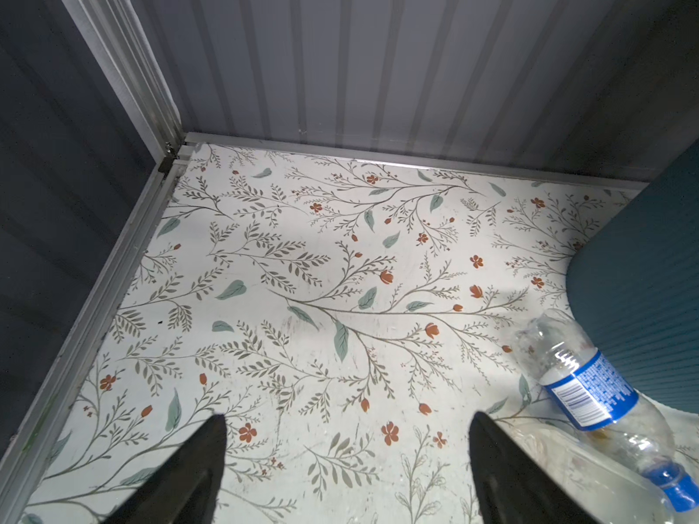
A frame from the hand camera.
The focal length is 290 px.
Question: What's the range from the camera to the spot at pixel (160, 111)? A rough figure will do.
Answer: Close to 42 centimeters.

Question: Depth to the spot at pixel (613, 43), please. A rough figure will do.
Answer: 34 centimeters or so.

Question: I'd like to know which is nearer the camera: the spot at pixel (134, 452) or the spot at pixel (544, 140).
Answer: Should be the spot at pixel (134, 452).

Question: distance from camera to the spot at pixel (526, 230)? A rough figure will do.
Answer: Depth: 39 centimeters.

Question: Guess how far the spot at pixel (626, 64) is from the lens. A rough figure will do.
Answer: Looks like 35 centimeters.

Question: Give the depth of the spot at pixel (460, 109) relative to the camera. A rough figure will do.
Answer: Maybe 41 centimeters.

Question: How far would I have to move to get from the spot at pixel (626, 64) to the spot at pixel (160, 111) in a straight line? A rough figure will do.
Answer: My estimate is 61 centimeters.

